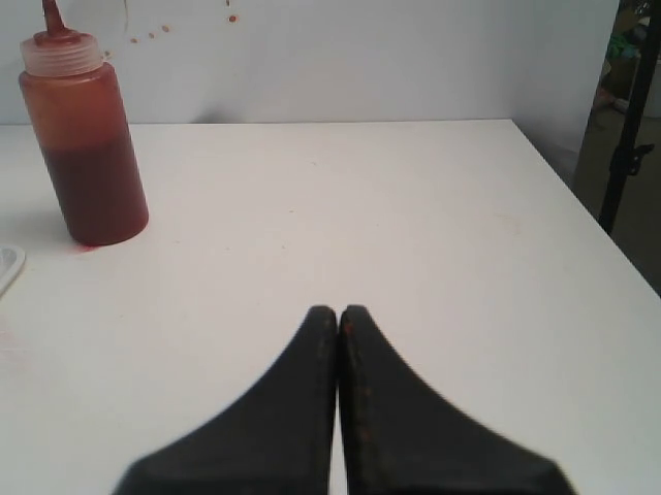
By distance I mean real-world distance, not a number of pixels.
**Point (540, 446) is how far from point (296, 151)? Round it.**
approximately 0.43 meters

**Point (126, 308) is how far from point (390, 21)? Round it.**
approximately 0.46 meters

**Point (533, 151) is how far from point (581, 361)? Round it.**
approximately 0.34 meters

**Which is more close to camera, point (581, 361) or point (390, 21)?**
point (581, 361)

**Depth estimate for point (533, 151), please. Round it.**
approximately 0.62 meters

